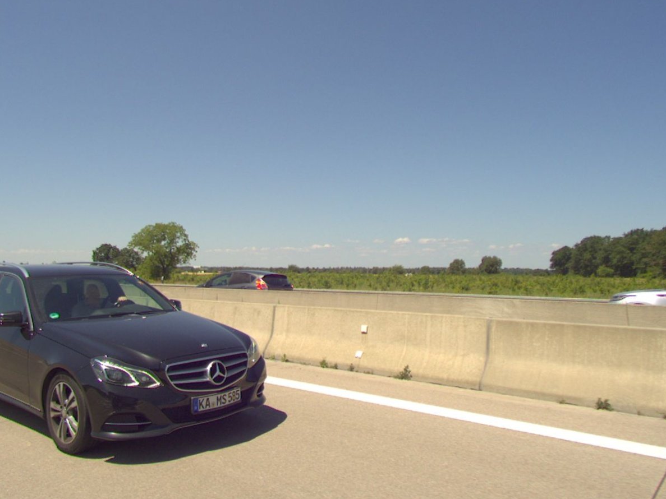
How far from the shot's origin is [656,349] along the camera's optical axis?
19.1ft

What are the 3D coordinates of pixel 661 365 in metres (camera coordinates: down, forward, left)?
(1.11, 5.78, -3.22)

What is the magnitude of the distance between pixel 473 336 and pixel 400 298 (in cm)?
327

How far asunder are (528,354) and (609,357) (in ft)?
2.63

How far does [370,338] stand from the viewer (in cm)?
778

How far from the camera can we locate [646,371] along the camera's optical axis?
5.81 m

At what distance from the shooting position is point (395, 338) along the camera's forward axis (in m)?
7.52

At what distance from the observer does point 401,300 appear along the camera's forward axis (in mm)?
10104

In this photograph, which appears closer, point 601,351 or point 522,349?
point 601,351

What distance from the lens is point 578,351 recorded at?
620cm

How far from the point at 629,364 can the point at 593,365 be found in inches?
13.0

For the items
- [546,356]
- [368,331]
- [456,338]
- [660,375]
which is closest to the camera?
[660,375]

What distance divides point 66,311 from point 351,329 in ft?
12.7

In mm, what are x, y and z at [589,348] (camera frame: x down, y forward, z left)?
(1022, 6141, -2689)

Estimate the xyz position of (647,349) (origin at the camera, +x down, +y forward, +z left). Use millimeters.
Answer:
(973, 5834, -3110)

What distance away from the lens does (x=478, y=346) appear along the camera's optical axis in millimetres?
6853

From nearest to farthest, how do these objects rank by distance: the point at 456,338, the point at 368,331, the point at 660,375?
the point at 660,375 → the point at 456,338 → the point at 368,331

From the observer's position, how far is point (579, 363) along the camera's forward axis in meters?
6.19

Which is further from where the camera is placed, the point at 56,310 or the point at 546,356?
the point at 56,310

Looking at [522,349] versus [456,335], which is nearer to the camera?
[522,349]

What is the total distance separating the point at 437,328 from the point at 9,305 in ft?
18.1

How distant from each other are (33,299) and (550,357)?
22.6 feet

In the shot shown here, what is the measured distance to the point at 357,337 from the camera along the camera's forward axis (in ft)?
25.7
